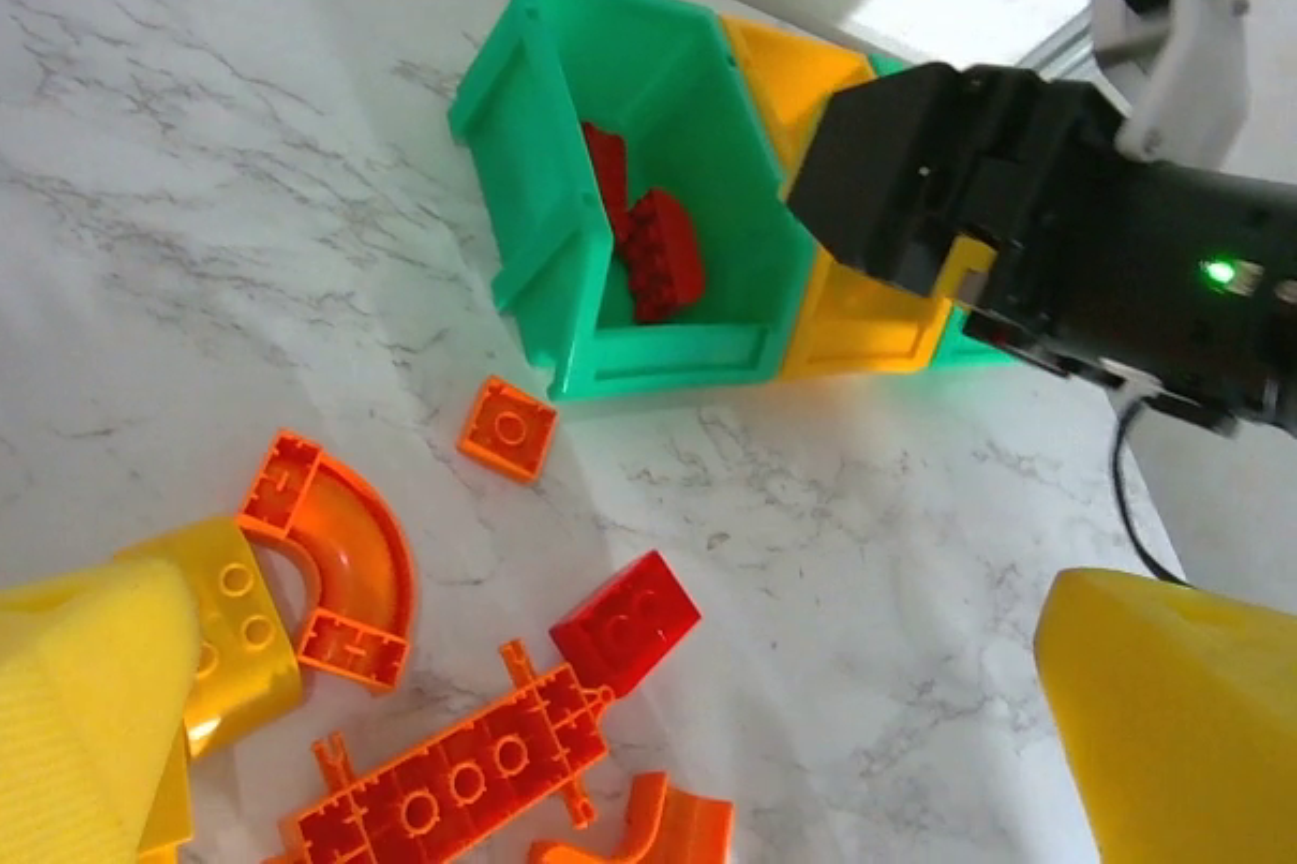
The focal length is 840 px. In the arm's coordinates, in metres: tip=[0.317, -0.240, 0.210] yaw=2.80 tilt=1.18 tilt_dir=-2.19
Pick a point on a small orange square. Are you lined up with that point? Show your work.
Small orange square: pixel (509, 434)
Going straight down, the gripper lands at: (235, 768)
Gap right in the picture ~ 0.070 m
Gap up in the picture ~ 0.122 m
Picture right, in the arm's axes = (cos(yaw), sin(yaw)) = (cos(2.80), sin(2.80)) = (-0.942, 0.335)
Picture up, in the arm's axes = (-sin(yaw), cos(yaw)) = (-0.335, -0.942)
Move = gap right * picture right + gap up * picture up = 0.070 * (-0.942, 0.335) + 0.122 * (-0.335, -0.942) = (-0.107, -0.091) m
Goal = tip + move = (0.317, -0.240) + (-0.107, -0.091) = (0.210, -0.331) m
Length of the move = sqrt((-0.107)**2 + (-0.091)**2) = 0.140 m
Lined up (within 0.02 m)? 0.140 >= 0.02, so no
